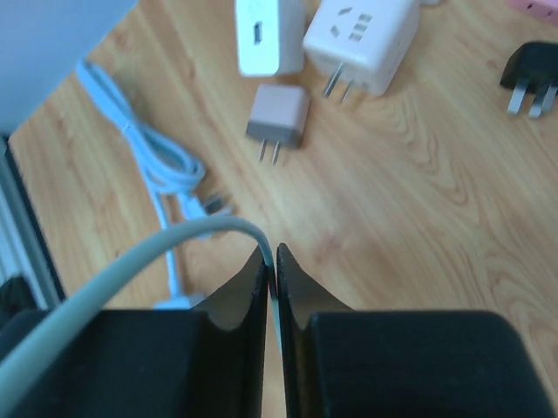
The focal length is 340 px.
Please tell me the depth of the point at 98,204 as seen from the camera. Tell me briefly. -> Looks like 36.0 cm.
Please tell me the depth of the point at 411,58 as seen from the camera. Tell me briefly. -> Looks like 24.8 cm.
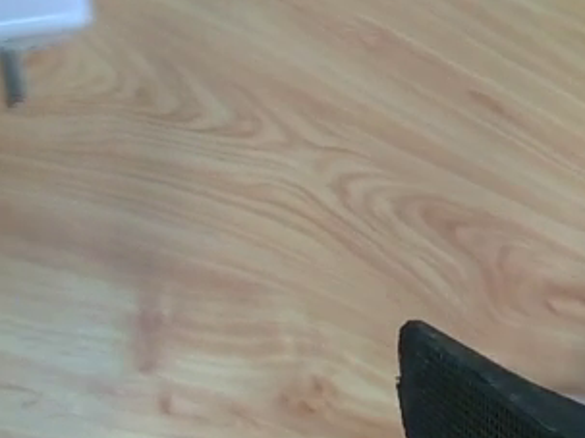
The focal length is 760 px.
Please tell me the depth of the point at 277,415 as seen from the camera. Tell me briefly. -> Looks like 34.3 cm.
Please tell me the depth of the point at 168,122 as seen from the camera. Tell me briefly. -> Looks like 30.6 cm.
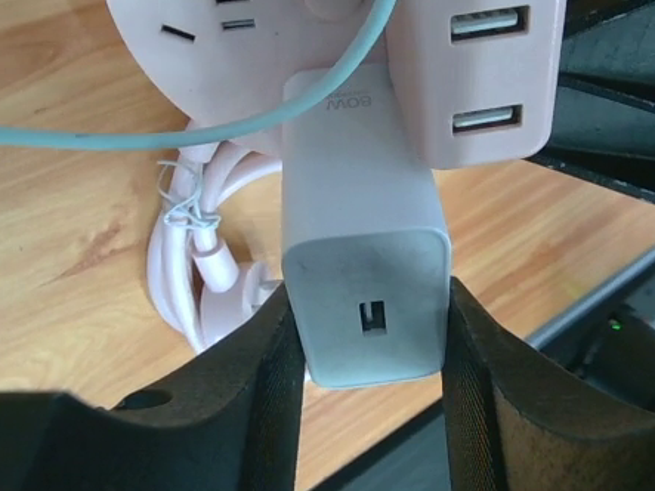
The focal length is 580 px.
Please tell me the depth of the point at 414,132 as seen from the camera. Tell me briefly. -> Looks like 11.3 cm.
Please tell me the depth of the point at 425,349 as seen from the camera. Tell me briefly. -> Looks like 12.1 cm.
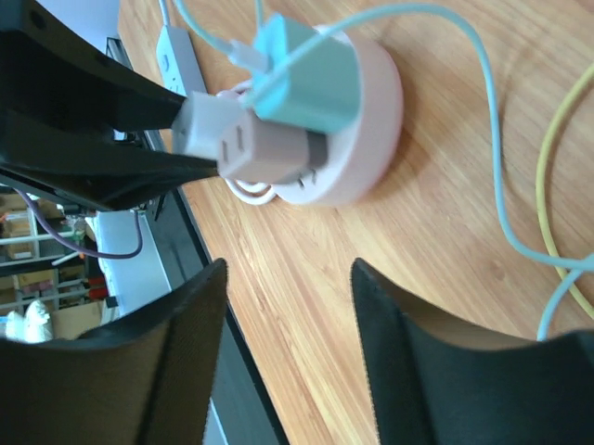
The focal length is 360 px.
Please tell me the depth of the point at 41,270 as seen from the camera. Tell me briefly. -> Looks like 409.8 cm.
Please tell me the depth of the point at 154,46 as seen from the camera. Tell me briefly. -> Looks like 50.0 cm.
